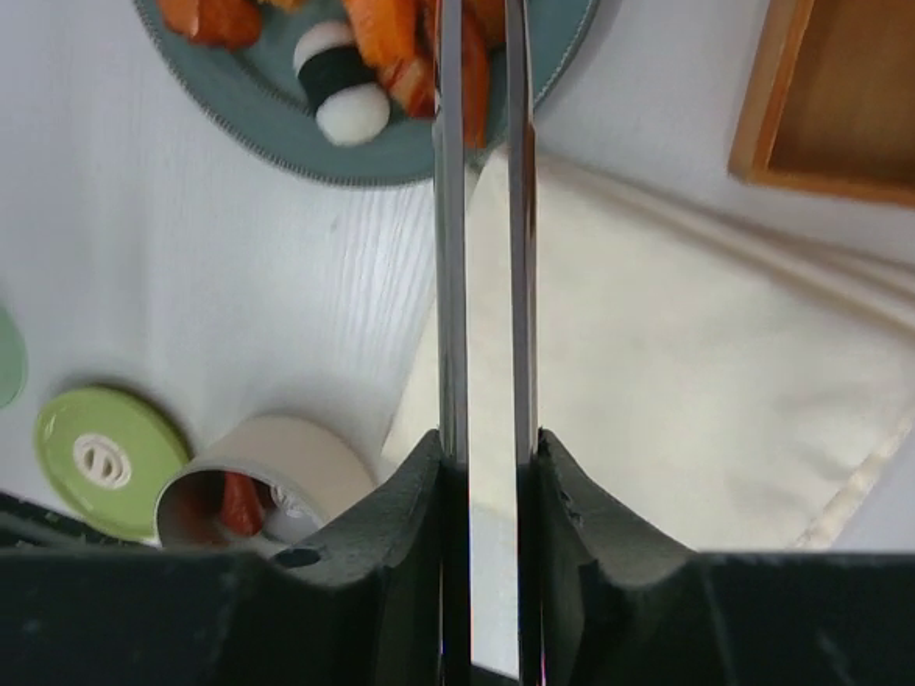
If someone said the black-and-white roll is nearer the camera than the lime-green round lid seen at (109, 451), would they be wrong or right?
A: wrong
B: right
B
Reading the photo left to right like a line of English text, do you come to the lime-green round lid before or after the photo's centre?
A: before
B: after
A
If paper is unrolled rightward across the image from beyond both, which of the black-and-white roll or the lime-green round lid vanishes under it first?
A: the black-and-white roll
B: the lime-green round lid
B
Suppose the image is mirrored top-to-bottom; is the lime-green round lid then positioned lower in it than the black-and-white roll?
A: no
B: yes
A
